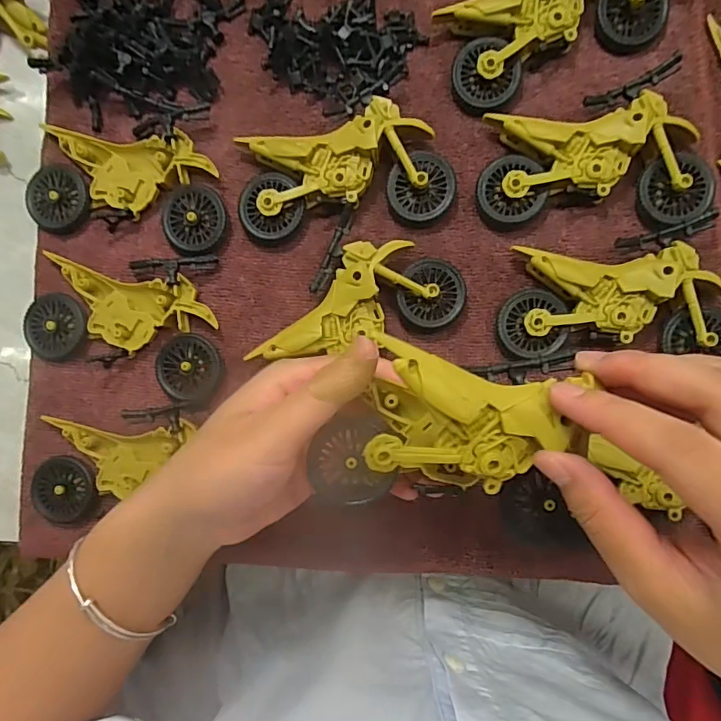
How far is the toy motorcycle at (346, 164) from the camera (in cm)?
26.8
